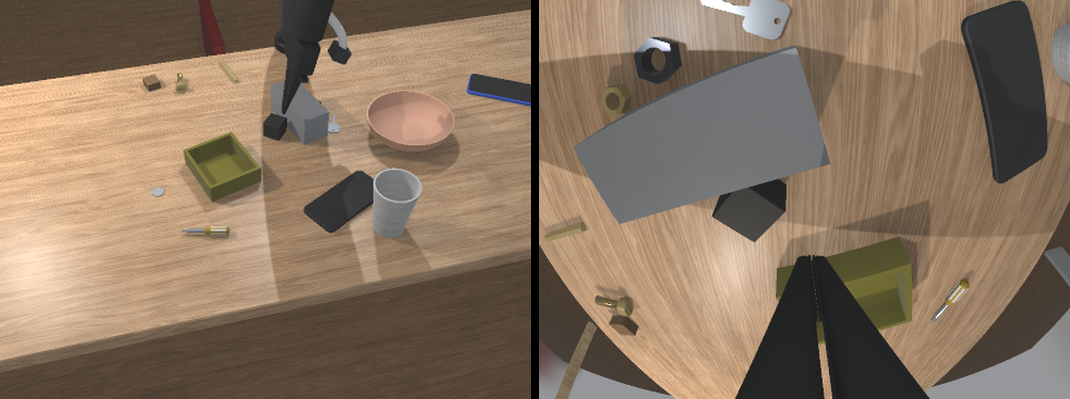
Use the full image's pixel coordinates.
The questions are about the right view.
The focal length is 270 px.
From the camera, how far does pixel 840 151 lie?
182 millimetres

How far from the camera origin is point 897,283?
261mm

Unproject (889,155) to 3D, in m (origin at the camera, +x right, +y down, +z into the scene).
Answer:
(0.060, -0.031, 0.185)

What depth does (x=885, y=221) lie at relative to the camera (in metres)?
0.218

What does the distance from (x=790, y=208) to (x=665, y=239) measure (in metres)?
0.117

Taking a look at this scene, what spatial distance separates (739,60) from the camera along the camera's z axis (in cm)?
14.5

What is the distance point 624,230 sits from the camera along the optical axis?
213 millimetres

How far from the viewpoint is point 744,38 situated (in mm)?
138

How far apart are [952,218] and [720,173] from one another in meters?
0.202

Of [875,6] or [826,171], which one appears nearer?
[875,6]

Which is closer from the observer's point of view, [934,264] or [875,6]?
[875,6]

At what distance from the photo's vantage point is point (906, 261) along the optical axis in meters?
0.204

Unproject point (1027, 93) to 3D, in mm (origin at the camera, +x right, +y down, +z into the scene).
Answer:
(175, -78, 150)

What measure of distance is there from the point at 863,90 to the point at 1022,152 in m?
0.154

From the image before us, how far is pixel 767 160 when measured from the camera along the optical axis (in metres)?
0.120

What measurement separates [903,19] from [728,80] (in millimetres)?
115
